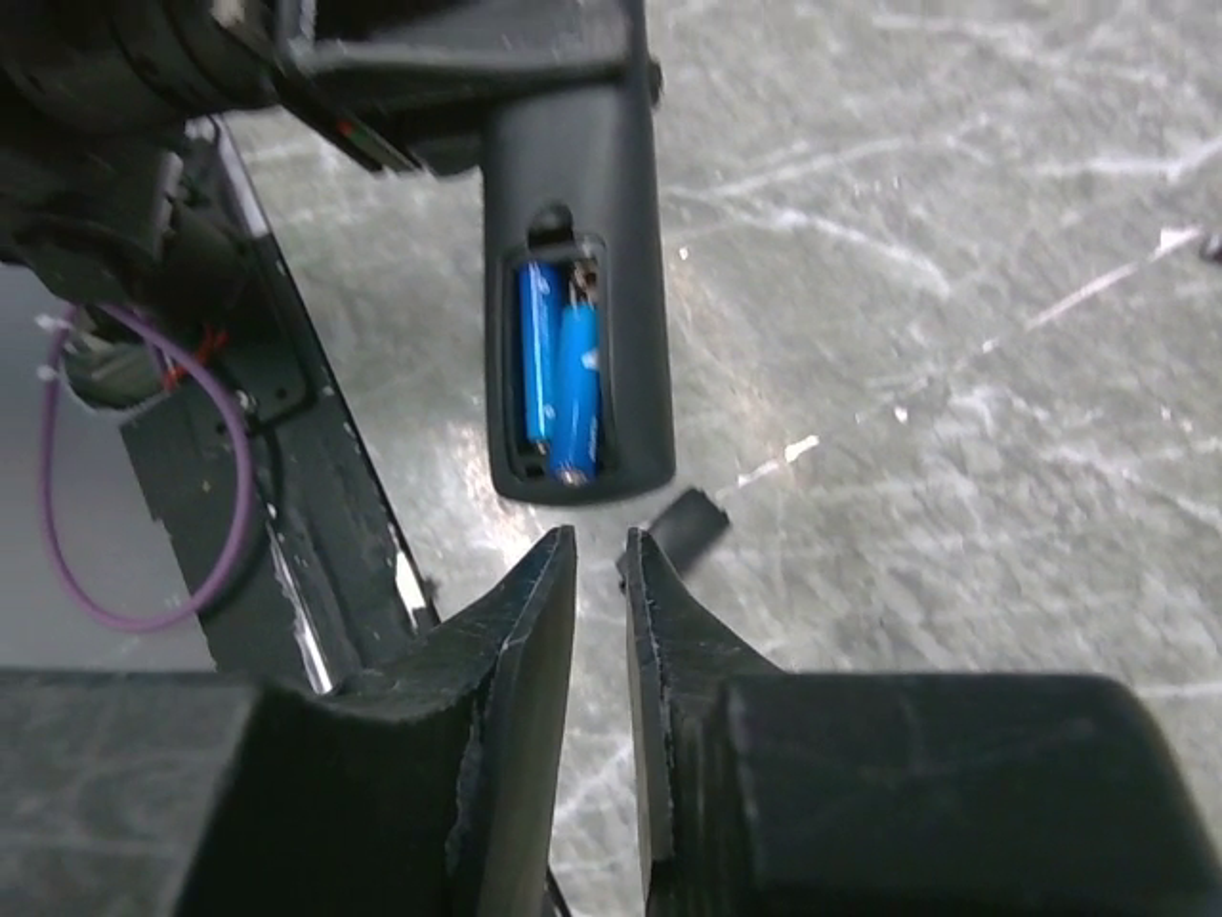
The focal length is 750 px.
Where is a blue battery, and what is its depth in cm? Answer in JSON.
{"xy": [541, 287], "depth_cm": 18.0}
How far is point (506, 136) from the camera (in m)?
0.192
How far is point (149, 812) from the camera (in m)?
0.031
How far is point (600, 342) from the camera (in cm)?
17.4
